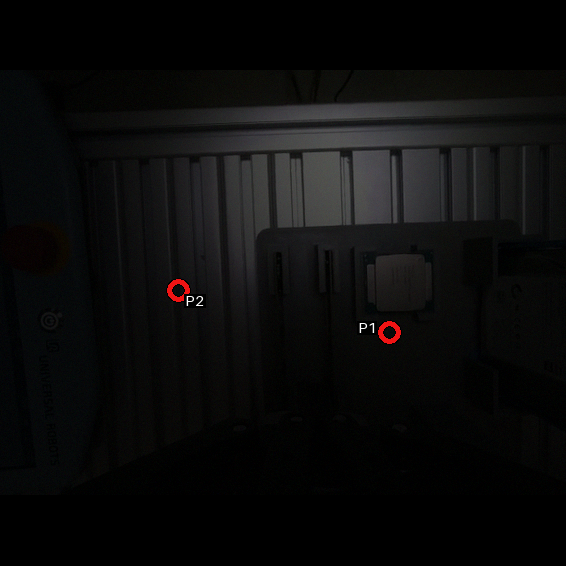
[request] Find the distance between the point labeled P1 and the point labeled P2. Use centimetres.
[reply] ~17.1cm.
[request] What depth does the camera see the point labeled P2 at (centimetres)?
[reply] ~28.0cm.
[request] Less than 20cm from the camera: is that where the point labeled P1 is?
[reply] No.
